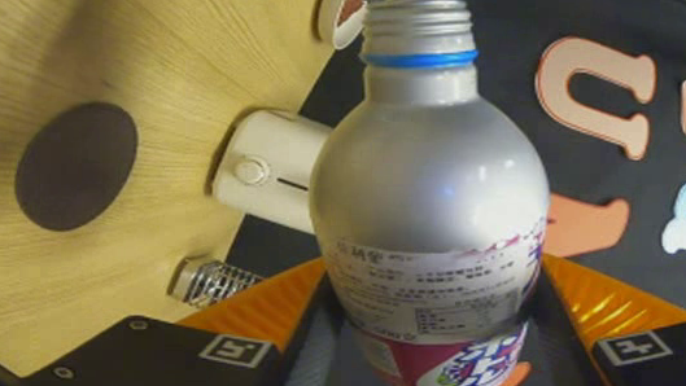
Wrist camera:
Q1. the depth at the bottle seen at (429, 194) in cm? Digits only.
A1. 9.3

Q2. Give me the direct distance from the point at (616, 216) to the bottle seen at (429, 194). Report lengths in cm. Digits only.
A2. 84.8

Q3. Looking at this photo, what's the depth of the point at (389, 334) in cm? Digits only.
A3. 12.2

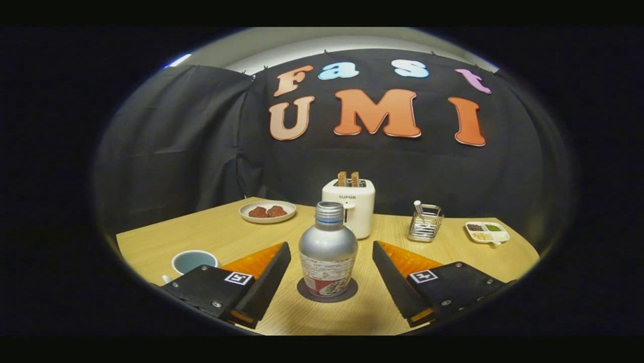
Q4. the depth at the wooden table seen at (226, 232) in cm? Digits only.
A4. 41.6

Q5. Give me the direct distance from the white toaster seen at (352, 204) to the dark round coaster seen at (304, 291). Report lengths in cm. Digits only.
A5. 24.9

Q6. Looking at this photo, what's the depth of the white toaster seen at (352, 204) in cm? Digits only.
A6. 39.1

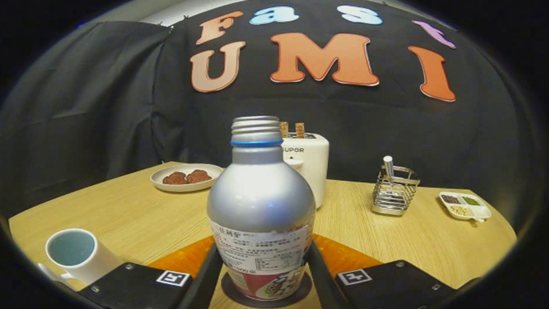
Q7. the depth at the silver metal bottle seen at (261, 198) in cm? Digits only.
A7. 9.1

Q8. Give me the direct distance from the white toaster seen at (310, 166) to the silver metal bottle seen at (261, 198). Report lengths in cm. Digits only.
A8. 26.2

Q9. Looking at this photo, what's the depth of the point at (128, 209) in cm? Digits only.
A9. 30.7

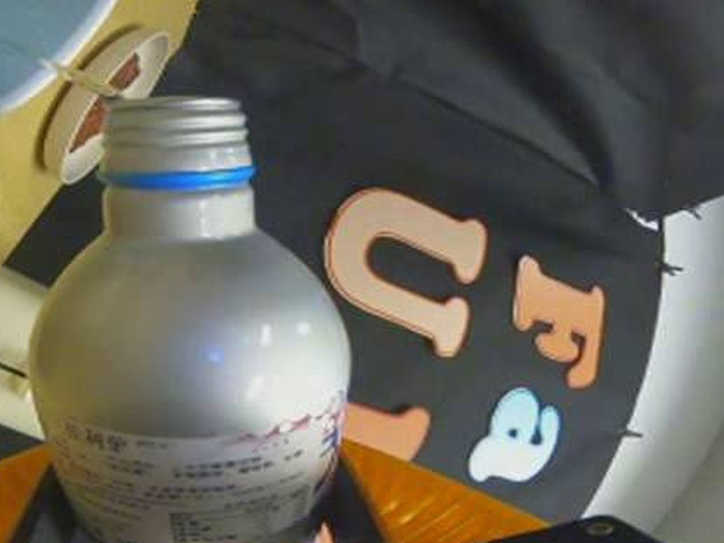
Q10. the depth at the point at (632, 290) in cm? Digits only.
A10. 119.0

Q11. Give me the direct distance from the bottle seen at (190, 361) to the point at (454, 130). Report lengths in cm. Digits only.
A11. 96.6

Q12. Looking at this photo, what's the depth of the bottle seen at (190, 361) in cm? Digits only.
A12. 8.9

